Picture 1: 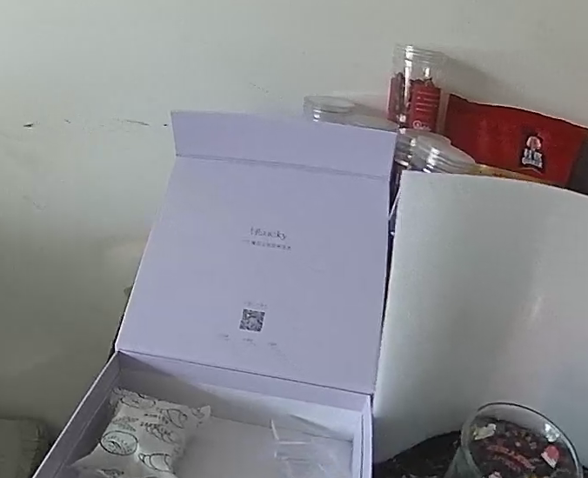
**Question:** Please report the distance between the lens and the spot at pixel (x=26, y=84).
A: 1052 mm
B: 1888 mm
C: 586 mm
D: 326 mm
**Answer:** C

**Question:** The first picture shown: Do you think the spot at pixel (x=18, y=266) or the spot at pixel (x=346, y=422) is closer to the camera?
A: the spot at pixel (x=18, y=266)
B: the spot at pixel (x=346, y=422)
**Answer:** B

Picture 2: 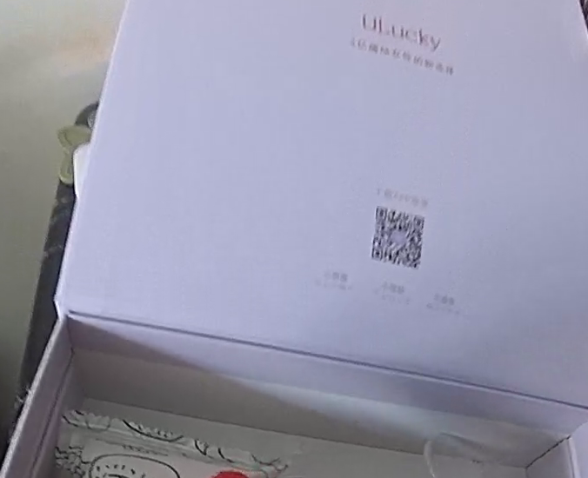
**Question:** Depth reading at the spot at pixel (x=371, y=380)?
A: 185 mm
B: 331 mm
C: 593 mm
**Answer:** A

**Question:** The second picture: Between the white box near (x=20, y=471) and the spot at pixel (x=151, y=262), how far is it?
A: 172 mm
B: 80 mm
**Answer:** B

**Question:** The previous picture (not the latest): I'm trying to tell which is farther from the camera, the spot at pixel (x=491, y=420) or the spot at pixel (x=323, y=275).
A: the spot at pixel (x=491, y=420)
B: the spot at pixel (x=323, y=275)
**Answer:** B

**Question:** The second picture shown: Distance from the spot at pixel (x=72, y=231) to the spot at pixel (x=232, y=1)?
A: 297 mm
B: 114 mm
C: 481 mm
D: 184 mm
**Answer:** B

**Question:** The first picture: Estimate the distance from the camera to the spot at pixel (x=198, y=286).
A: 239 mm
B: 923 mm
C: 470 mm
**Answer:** C

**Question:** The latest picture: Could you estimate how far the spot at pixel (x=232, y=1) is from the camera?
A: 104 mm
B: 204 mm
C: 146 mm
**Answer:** B

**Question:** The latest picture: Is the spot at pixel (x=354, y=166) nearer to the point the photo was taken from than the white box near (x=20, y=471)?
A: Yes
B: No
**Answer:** B

